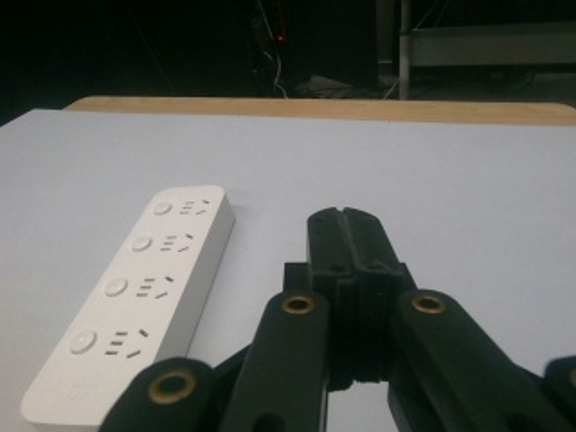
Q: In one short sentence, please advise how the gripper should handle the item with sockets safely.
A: Grasp it gently by its sides, keeping the jaws clear of the socket openings.
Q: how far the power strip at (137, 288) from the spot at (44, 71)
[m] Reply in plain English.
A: The 3D distance between the power strip at (137, 288) and the spot at (44, 71) comes to 1.117 meters.
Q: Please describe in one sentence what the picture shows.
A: The picture shows a dark robotic gripper with closed jaws over a pale tabletop, with a white four-button power strip lying to its left and a dark background beyond the table.
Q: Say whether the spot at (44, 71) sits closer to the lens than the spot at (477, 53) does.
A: Yep
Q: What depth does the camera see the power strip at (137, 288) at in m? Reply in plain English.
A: The range from the camera to the power strip at (137, 288) is 0.267 meters.
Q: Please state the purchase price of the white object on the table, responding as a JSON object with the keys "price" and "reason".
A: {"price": null, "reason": "The purchase price cannot be determined from the photo."}
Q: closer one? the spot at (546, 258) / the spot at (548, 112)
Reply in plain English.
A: The nearer to the camera, of the spot at (546, 258) and the spot at (548, 112), is the spot at (546, 258).
